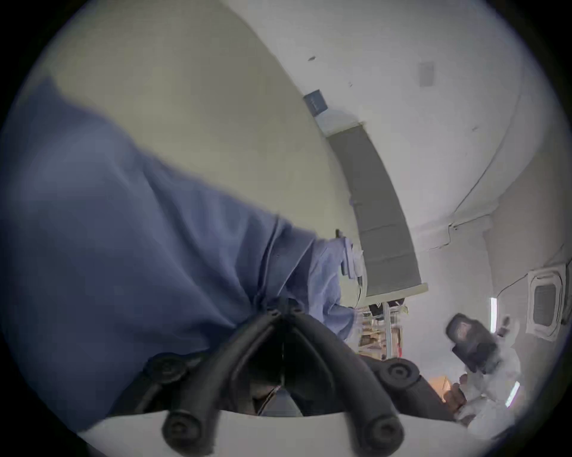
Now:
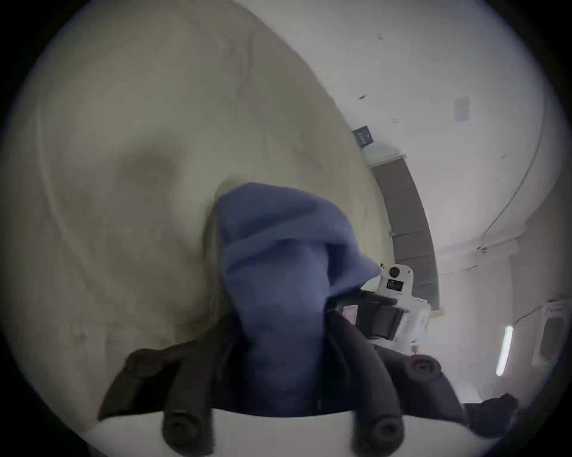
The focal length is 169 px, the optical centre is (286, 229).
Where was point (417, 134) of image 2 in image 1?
[377, 99]
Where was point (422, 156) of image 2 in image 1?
[384, 125]
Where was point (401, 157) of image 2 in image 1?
[360, 124]
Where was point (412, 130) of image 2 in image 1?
[371, 95]
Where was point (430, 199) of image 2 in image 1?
[395, 174]
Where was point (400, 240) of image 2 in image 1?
[362, 207]
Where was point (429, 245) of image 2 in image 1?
[397, 211]
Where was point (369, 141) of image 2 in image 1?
[323, 107]
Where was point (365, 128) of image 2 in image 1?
[318, 92]
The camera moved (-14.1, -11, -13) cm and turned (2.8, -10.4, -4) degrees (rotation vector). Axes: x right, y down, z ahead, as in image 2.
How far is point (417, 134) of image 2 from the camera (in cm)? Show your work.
Same point in image 1: (377, 99)
Lens distortion: too large to triangulate
Depth ≈ 91.1 cm
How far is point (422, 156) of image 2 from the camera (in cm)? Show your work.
Same point in image 1: (384, 125)
Lens distortion: too large to triangulate
Depth ≈ 109.2 cm
